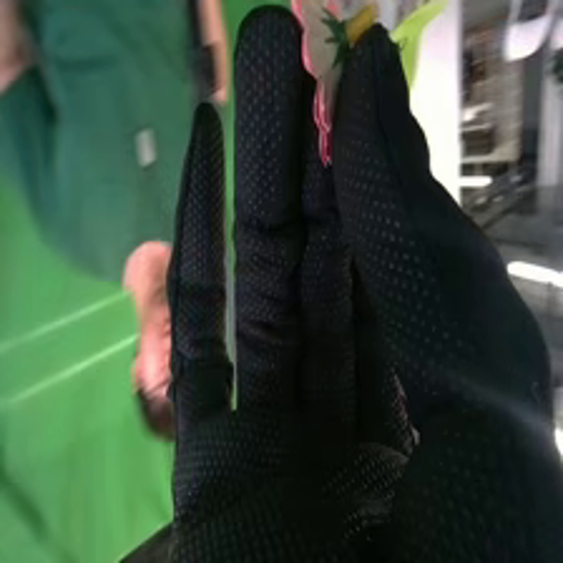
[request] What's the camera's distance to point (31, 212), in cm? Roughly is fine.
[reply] 62 centimeters
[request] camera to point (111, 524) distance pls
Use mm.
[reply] 1258 millimeters
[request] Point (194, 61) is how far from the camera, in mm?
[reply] 341 millimeters
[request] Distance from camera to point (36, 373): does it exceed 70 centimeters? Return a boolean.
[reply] true
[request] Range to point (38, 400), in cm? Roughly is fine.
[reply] 107 centimeters
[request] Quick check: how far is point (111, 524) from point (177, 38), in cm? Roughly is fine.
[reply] 122 centimeters
